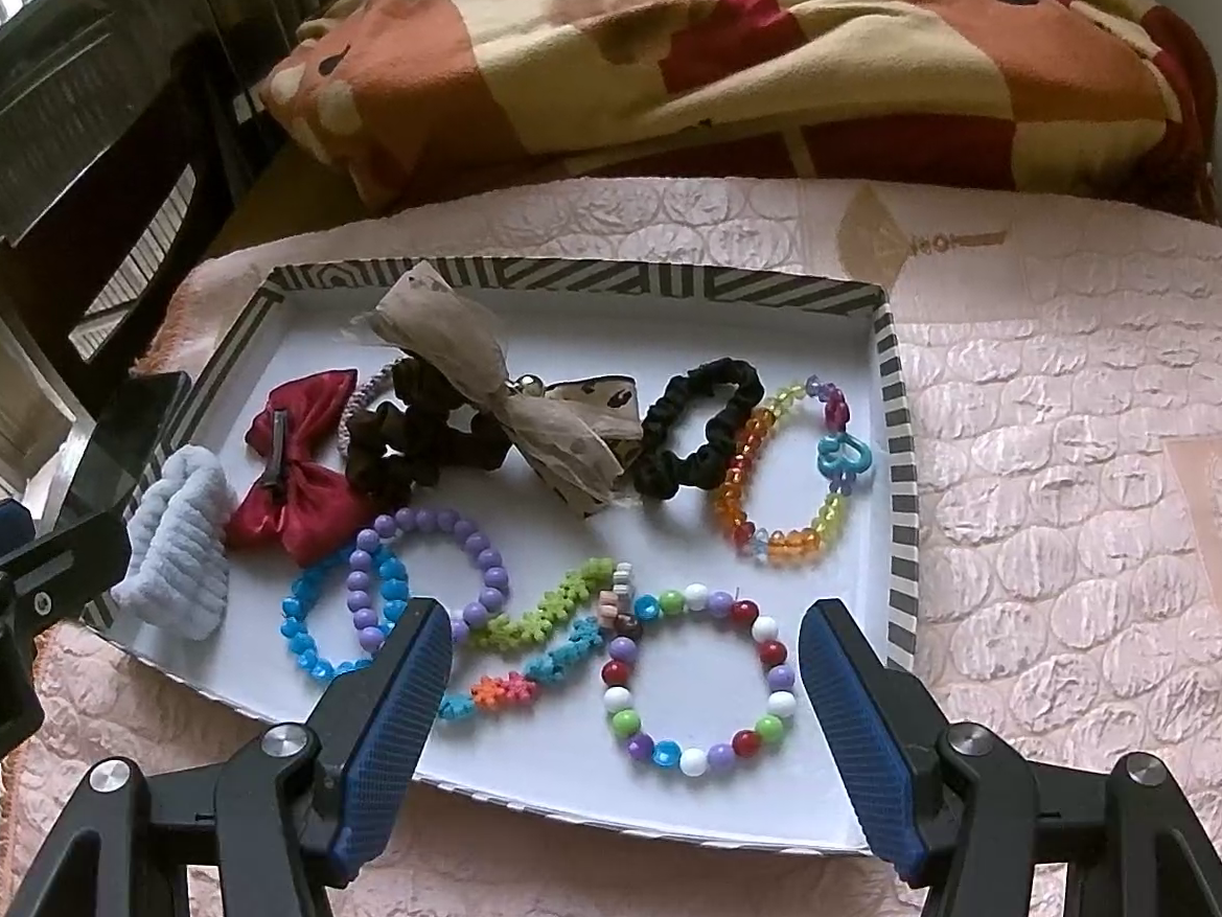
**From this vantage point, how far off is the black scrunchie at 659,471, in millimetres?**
238 millimetres

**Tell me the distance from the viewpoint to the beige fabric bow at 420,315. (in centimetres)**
21.5 centimetres

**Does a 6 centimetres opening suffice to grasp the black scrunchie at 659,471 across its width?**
Yes

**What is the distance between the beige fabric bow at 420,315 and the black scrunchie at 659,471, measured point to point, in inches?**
4.1 inches

